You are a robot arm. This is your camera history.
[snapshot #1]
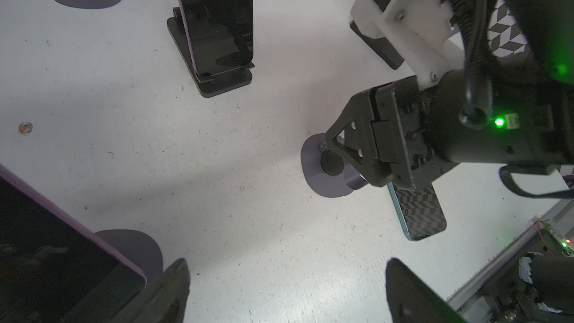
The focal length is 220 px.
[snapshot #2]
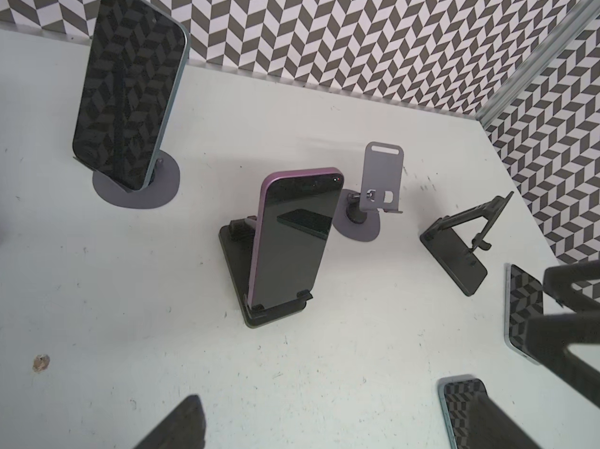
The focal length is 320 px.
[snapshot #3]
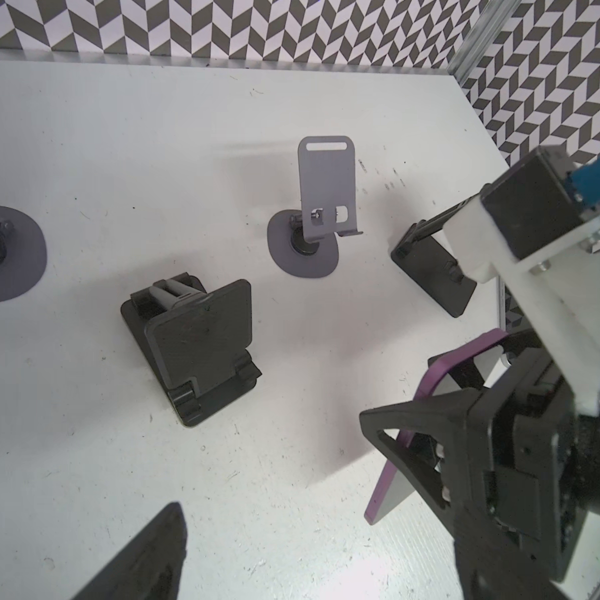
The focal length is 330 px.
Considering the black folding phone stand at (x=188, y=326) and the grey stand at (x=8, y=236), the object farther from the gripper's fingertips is the grey stand.
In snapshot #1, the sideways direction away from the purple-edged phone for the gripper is right.
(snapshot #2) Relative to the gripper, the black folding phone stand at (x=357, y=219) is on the right.
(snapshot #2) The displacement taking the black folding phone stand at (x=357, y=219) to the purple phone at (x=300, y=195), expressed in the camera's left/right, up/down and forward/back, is 6.3 cm to the left, 1.2 cm up and 21.0 cm back.
